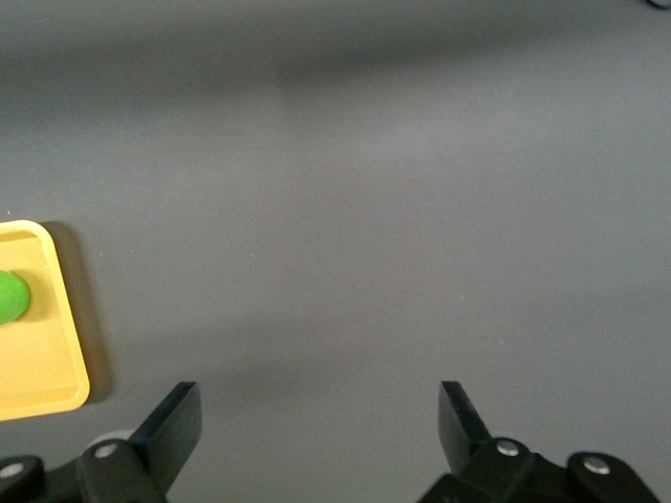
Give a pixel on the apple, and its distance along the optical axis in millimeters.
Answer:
(9, 297), 519 millimeters

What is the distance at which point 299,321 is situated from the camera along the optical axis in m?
0.562

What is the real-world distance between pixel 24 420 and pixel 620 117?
36.45 inches

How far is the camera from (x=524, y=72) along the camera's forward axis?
515mm

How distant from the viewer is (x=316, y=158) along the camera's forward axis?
531 mm

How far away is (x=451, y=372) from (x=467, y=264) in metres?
0.155

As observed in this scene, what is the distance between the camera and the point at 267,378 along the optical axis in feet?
1.884

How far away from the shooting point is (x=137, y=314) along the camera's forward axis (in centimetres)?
56.2

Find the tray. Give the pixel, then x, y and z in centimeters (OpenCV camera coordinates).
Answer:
(52, 356), at (-40.5, 14.7, 57.1)

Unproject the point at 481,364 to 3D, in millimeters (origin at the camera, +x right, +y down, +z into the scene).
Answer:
(202, 156, 569)

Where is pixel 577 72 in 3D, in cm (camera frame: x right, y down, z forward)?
(30.6, -23.1, 51.4)

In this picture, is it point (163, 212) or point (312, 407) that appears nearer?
point (163, 212)

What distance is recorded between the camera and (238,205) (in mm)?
540

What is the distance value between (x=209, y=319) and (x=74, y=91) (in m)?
0.345

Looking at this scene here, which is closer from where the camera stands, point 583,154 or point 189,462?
point 583,154

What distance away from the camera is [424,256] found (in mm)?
548

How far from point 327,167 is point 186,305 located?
0.271m

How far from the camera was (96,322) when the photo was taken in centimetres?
56.5
